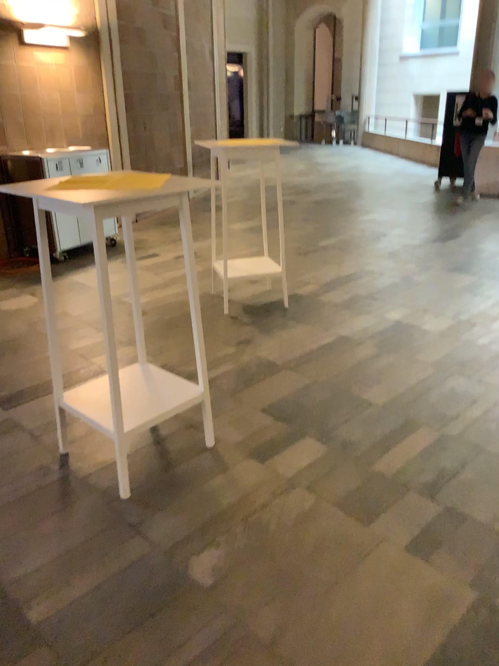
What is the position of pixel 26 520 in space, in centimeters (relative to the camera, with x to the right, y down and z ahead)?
(-86, 72, 212)

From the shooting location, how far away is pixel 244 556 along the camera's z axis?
1.92m

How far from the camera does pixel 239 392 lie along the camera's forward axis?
2.99 metres

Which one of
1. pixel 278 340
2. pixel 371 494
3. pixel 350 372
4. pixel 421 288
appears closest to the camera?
pixel 371 494

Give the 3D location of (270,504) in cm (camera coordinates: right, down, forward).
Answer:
(8, 68, 217)

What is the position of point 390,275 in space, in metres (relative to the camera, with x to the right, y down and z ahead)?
(1.23, -0.49, 4.88)

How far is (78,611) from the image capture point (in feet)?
5.67

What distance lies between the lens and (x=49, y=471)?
238cm

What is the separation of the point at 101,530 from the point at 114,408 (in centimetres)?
45

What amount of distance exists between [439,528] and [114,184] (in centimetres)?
174

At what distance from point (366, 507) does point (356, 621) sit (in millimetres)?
522

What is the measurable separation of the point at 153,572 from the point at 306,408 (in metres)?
1.21

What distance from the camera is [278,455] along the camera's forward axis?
2.47 meters

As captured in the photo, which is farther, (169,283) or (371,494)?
(169,283)

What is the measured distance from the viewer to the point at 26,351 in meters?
3.57

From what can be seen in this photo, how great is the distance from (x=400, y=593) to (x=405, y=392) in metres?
1.33

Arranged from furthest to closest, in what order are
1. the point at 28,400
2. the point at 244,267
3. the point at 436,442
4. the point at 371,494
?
the point at 244,267 → the point at 28,400 → the point at 436,442 → the point at 371,494

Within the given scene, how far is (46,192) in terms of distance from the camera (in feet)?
6.68

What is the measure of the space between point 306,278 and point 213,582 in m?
3.31

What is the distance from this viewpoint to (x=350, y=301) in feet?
14.1

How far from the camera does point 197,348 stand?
227cm

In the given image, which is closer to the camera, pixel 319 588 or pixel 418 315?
pixel 319 588
